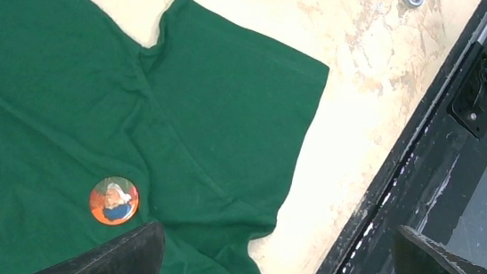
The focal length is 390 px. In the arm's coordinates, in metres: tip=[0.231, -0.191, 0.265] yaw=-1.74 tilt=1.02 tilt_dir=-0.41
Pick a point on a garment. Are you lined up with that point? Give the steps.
Garment: at (59, 108)
Where the gripper would land if it went straight down: (194, 224)
Gap right in the picture ≈ -0.123 m
Gap up in the picture ≈ 0.102 m
Picture right, in the arm's axes = (cos(yaw), sin(yaw)) = (cos(-1.74), sin(-1.74)) = (-0.168, -0.986)
Picture up, in the arm's axes = (-sin(yaw), cos(yaw)) = (0.986, -0.168)
Move = gap right * picture right + gap up * picture up = -0.123 * (-0.168, -0.986) + 0.102 * (0.986, -0.168) = (0.121, 0.104) m
New position = tip + move = (0.231, -0.191) + (0.121, 0.104) = (0.352, -0.087) m
Distance to move = sqrt(0.121^2 + 0.104^2) = 0.160 m
Lined up (within 0.02 m)? 0.160 >= 0.02, so no
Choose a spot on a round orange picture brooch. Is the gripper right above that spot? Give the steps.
Round orange picture brooch: at (114, 197)
Where the gripper would land if it went straight down: (194, 224)
Gap right in the picture ≈ -0.072 m
Gap up in the picture ≈ 0.023 m
Picture right, in the arm's axes = (cos(yaw), sin(yaw)) = (cos(-1.74), sin(-1.74)) = (-0.168, -0.986)
Picture up, in the arm's axes = (-sin(yaw), cos(yaw)) = (0.986, -0.168)
Move = gap right * picture right + gap up * picture up = -0.072 * (-0.168, -0.986) + 0.023 * (0.986, -0.168) = (0.035, 0.067) m
New position = tip + move = (0.231, -0.191) + (0.035, 0.067) = (0.266, -0.124) m
Distance to move = sqrt(0.035^2 + 0.067^2) = 0.076 m
Lined up (within 0.02 m)? 0.076 >= 0.02, so no
